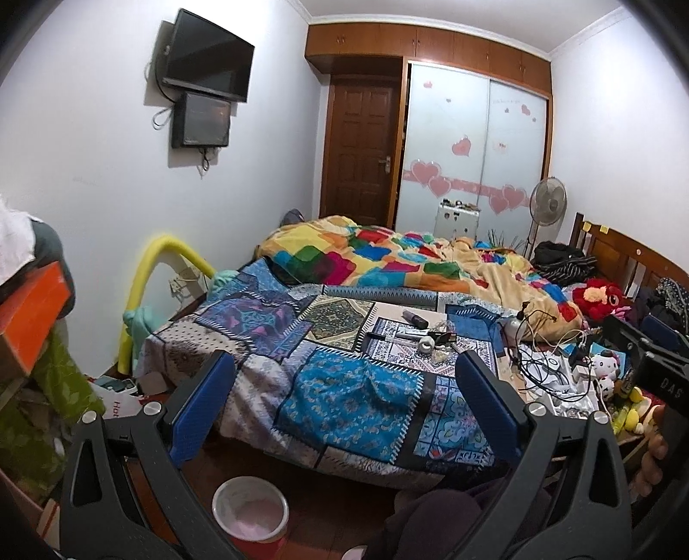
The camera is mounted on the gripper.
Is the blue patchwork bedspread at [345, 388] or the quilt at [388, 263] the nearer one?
blue patchwork bedspread
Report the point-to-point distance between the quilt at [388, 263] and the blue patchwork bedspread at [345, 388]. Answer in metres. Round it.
0.6
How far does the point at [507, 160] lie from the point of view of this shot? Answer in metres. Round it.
1.9
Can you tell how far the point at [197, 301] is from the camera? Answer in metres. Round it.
1.4
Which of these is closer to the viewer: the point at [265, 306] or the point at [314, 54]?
point at [265, 306]
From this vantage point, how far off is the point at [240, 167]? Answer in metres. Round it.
1.6
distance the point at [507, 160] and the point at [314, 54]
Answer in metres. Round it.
2.1
